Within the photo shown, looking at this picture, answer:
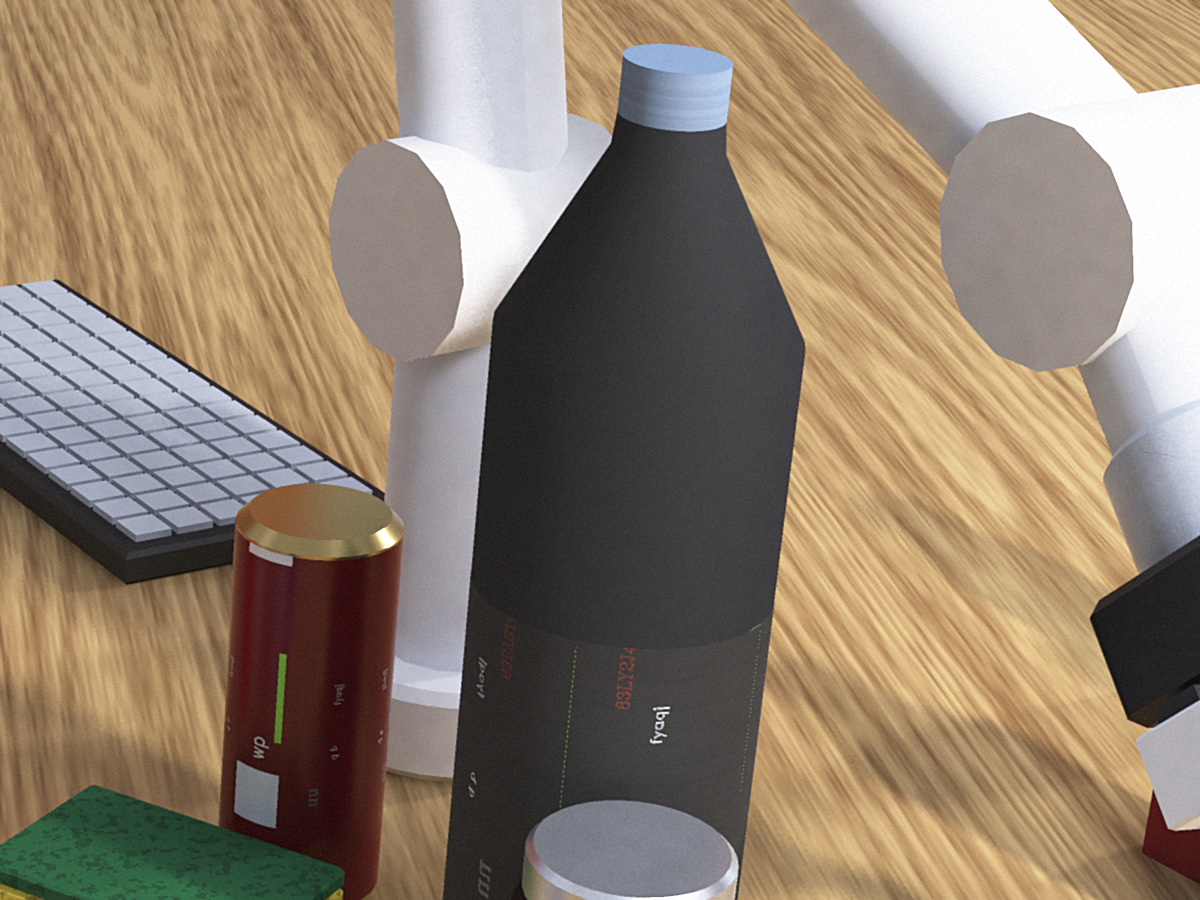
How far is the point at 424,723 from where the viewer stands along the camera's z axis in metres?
1.124

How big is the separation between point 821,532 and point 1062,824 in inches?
10.24

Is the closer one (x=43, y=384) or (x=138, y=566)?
(x=138, y=566)

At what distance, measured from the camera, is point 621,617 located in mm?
884

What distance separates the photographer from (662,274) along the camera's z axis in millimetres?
863

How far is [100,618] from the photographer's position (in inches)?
48.58

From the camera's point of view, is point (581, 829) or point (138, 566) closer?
point (581, 829)

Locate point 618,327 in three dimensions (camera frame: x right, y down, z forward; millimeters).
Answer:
(5, -33, 862)

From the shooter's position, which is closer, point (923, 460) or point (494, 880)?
point (494, 880)

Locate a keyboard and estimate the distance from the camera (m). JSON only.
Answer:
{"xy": [133, 439], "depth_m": 1.360}

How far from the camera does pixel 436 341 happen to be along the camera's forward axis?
1.074 metres

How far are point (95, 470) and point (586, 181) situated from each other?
498mm

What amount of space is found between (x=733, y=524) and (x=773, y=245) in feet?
2.877

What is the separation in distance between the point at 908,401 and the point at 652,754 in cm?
66.3

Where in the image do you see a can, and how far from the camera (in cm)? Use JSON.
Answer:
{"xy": [312, 674], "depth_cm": 100.2}

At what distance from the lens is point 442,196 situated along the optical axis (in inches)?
41.65

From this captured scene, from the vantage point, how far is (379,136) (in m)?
1.872

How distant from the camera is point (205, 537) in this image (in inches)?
50.39

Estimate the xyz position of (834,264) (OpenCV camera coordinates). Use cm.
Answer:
(12.6, -10.0, 172.8)
